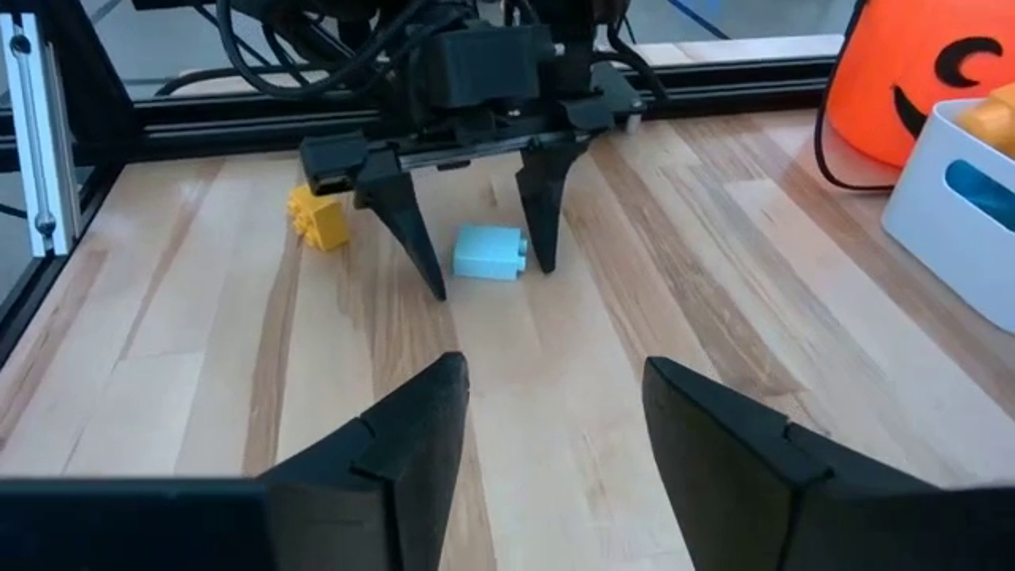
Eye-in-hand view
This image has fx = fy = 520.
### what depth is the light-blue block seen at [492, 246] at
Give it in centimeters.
31.6

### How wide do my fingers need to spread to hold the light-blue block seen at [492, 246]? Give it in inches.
1.7

